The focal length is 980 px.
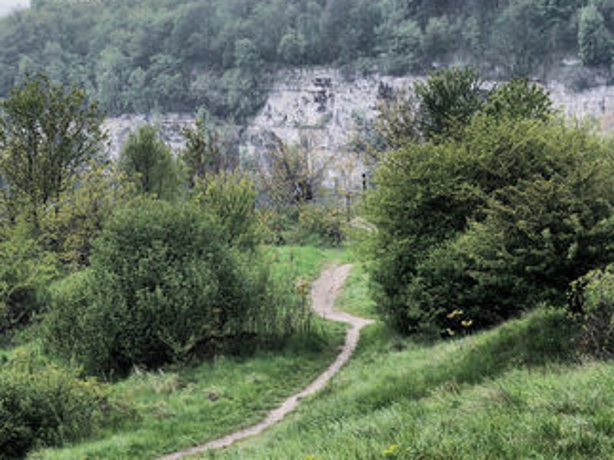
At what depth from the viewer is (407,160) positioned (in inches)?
971

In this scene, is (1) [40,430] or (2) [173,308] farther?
(2) [173,308]

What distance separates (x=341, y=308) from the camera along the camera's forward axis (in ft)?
106

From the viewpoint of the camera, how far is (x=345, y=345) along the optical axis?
25729 mm

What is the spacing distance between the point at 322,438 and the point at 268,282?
15226 millimetres

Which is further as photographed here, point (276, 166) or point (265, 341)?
point (276, 166)

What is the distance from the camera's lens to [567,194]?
18.9 m

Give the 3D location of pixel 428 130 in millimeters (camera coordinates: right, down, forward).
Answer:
(4255, -3450, 34251)

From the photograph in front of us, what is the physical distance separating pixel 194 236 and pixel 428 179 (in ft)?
19.8

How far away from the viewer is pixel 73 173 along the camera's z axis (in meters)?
33.9

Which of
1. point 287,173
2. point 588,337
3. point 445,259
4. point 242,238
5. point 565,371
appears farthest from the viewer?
point 287,173

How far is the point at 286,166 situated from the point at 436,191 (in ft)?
133

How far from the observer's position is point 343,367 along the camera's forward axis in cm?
2202

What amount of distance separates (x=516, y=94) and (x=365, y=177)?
2857cm

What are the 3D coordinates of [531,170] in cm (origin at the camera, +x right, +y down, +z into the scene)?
(488, -129, 2125)

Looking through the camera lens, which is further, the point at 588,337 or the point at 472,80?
the point at 472,80

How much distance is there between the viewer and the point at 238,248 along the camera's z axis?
2881 centimetres

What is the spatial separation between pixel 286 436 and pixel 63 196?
22.2m

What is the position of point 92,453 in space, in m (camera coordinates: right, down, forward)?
(-3.04, 3.17, 13.88)

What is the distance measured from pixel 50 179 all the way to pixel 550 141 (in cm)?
1853

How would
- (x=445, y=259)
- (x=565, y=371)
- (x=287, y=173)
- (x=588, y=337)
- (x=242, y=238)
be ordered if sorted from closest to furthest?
1. (x=565, y=371)
2. (x=588, y=337)
3. (x=445, y=259)
4. (x=242, y=238)
5. (x=287, y=173)

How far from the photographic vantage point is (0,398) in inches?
604

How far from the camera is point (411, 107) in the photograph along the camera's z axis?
4248 cm
